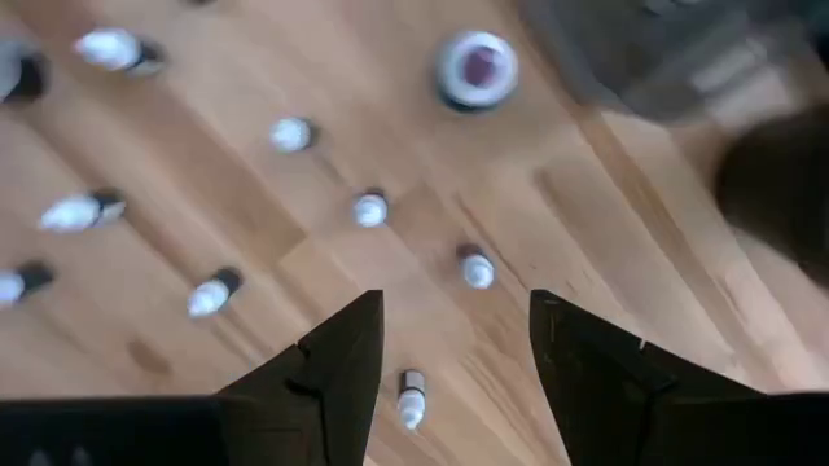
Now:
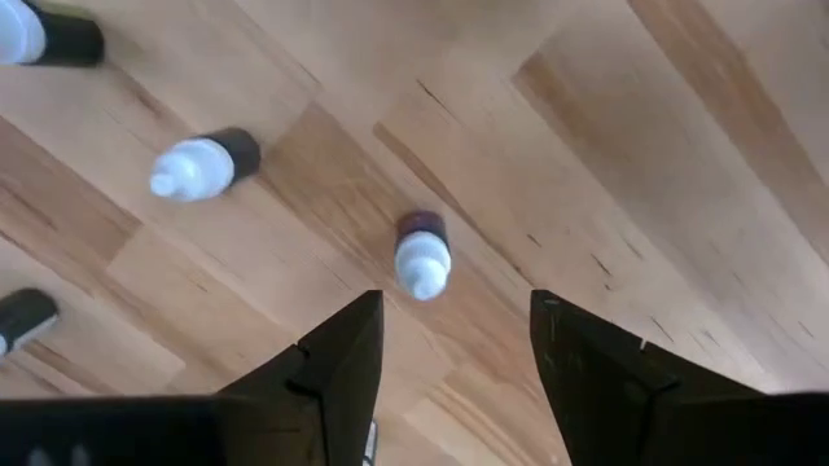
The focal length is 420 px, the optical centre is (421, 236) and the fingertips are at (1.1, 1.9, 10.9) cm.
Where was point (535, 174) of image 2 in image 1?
[537, 230]
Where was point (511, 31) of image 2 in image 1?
[530, 155]
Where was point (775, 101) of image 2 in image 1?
[666, 207]
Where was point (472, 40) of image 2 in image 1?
[509, 157]
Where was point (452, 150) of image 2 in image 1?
[493, 212]
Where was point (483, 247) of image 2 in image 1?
[504, 268]
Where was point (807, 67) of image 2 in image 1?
[681, 190]
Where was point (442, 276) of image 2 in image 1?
[489, 276]
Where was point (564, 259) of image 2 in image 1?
[549, 280]
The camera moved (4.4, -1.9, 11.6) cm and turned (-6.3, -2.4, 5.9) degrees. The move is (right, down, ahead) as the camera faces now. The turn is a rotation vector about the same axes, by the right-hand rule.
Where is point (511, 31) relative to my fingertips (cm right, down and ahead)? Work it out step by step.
In image 1: (530, 155)
Lens distortion: small
Without the rotation = (530, 155) rotated by (6.3, 2.4, -5.9) degrees = (541, 92)
Shift in y = 92 - 31 = 61 px
Pixels from centre = 92 - 236 = -144 px
Depth = (focal length * move down - pixels from centre * move ahead) / shift = (420 * (-1.9) - (-144) * 11.6) / 61 = (-798 - (-1670.4)) / 61 = 872.4 / 61 = 14.3 cm
Right of the camera = (x - centre x) * depth / focal length = (511 - 421) * 14.3 / 420 = 3.1 cm
Down from the camera = (y - centre y) * depth / focal length = (31 - 236) * 14.3 / 420 = -7.0 cm
From the fingertips = (right, down, depth) - fingertips = (3.1, -7.0, 14.3) - (1.1, 1.9, 10.9) = (2.0, -8.9, 3.4) cm
Between the fingers? no
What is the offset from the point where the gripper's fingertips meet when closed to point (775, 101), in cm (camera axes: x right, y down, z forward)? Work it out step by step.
In image 1: (666, 207)
Lens distortion: small
Without the rotation = (666, 207) rotated by (6.3, 2.4, -5.9) degrees = (688, 131)
Shift in x = 688 - 775 = -87 px
Pixels from centre = 688 - 421 = 267 px
Depth = (focal length * move right - pixels from centre * move ahead) / shift = (420 * 4.4 - 267 * 11.6) / (-87) = (1848 - 3097.2) / (-87) = -1249.2 / (-87) = 14.4 cm
Right of the camera ≈ 12.3 cm
Down from the camera ≈ -4.7 cm
From the fingertips = (right, down, depth) - fingertips = (12.3, -4.7, 14.4) - (1.1, 1.9, 10.9) = (11.2, -6.6, 3.5) cm
Between the fingers? no
